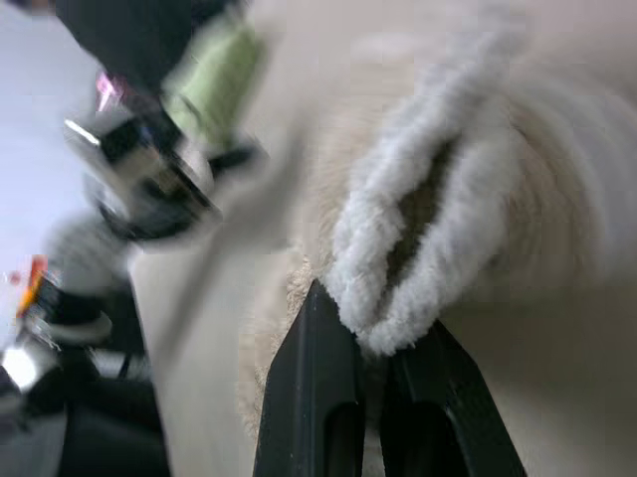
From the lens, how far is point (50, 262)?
33.9cm

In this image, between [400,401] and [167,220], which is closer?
[400,401]

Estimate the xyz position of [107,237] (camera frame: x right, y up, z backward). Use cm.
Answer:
(-17.3, 0.2, -32.8)

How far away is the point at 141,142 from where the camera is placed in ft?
0.930

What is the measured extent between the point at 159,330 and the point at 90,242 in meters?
0.117

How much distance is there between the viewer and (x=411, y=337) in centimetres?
6.2

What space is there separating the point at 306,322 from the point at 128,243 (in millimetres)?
309

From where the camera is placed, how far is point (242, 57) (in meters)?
0.459

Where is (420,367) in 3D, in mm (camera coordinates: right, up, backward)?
(16, -20, -60)

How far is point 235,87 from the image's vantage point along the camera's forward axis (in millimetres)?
458

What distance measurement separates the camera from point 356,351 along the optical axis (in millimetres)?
62

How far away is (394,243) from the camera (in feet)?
0.209

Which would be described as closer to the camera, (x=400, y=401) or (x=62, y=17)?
(x=400, y=401)

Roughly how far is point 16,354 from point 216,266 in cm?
19.6

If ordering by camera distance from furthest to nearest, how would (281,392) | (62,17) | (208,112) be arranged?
1. (62,17)
2. (208,112)
3. (281,392)

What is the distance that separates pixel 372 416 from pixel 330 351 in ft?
0.054

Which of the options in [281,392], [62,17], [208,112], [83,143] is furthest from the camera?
[62,17]

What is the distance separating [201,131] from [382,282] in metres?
0.427

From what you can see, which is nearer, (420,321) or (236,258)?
(420,321)

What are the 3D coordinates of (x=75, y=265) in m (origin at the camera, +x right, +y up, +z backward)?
(-0.204, -0.023, -0.334)

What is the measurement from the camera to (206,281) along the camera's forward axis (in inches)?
13.75

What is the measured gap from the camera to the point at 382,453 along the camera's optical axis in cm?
7.0
